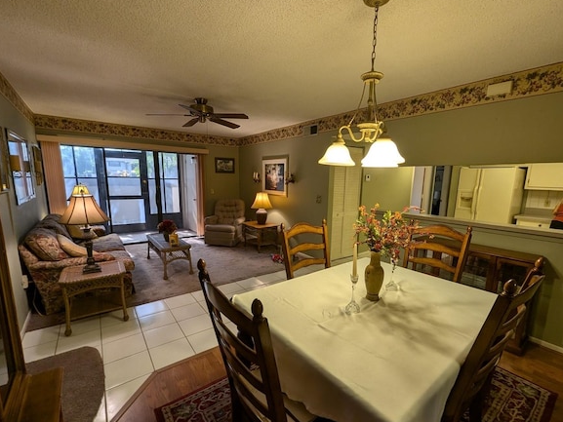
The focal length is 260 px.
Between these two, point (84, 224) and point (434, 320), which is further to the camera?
point (84, 224)

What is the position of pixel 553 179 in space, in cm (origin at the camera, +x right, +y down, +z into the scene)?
(326, -37, 306)

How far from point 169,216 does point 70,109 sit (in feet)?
10.5

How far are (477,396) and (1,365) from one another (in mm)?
1874

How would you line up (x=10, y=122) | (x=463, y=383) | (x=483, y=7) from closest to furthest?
(x=463, y=383) < (x=483, y=7) < (x=10, y=122)

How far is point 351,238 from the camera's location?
4.58m

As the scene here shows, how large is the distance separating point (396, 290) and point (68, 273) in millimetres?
2891

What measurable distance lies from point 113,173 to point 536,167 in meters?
7.45

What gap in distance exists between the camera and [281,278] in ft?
12.3

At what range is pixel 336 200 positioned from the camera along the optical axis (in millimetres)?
4196

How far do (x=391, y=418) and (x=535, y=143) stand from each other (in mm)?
2662

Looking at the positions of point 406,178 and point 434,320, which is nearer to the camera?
point 434,320

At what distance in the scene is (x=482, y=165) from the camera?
8.32ft

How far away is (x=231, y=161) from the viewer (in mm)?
6563

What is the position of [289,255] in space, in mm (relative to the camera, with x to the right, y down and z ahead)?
(64, 345, 1996)

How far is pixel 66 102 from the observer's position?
3700 millimetres

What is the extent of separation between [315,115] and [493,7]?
2.71 m

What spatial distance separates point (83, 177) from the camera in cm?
582

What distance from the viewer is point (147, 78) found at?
2682mm

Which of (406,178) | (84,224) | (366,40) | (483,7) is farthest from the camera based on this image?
(406,178)

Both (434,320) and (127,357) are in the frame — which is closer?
(434,320)

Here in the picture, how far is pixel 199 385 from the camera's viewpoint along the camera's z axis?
1842 mm

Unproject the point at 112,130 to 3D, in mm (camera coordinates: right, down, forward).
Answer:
(-3167, -1513, 5161)
